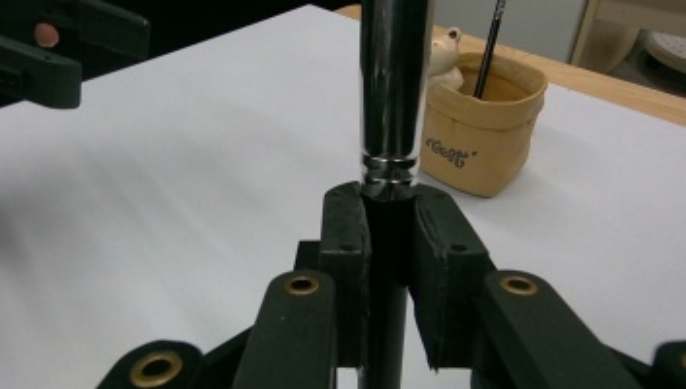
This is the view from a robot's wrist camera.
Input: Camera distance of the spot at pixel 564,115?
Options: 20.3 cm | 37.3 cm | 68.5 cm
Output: 37.3 cm
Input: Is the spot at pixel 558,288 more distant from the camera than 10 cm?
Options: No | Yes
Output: Yes
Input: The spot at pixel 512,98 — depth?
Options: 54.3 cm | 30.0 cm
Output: 30.0 cm
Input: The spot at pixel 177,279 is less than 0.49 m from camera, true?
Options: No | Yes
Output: Yes
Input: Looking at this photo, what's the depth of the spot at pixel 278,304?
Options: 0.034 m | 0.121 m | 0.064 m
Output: 0.064 m
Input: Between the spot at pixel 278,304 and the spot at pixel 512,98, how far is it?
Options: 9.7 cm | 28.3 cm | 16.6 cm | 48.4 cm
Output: 28.3 cm
